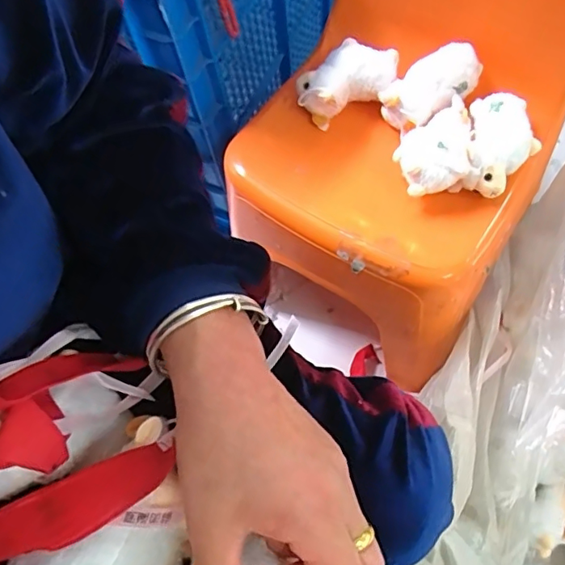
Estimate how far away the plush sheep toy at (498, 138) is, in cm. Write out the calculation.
Endpoints: (497, 92), (496, 196)
Physical size ≈ 11.9 cm
Size in pixels = √((497 - 496)² + (196 - 92)²) = 104 px
Focal length ≈ 520 px
Depth = focal length × physical size / size in pixels = 520 × 11.9 / 104 = 59.5 cm
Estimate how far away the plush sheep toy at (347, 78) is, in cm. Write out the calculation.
Endpoints: (310, 118), (395, 50)
Physical size ≈ 13.4 cm
Size in pixels = √((395 - 310)² + (118 - 50)²) = 109 px
Depth = focal length × physical size / size in pixels = 520 × 13.4 / 109 = 63.9 cm
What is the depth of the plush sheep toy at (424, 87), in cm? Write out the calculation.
Endpoints: (382, 116), (475, 51)
Physical size ≈ 13.4 cm
Size in pixels = √((475 - 382)² + (116 - 51)²) = 113 px
Depth = focal length × physical size / size in pixels = 520 × 13.4 / 113 = 61.7 cm
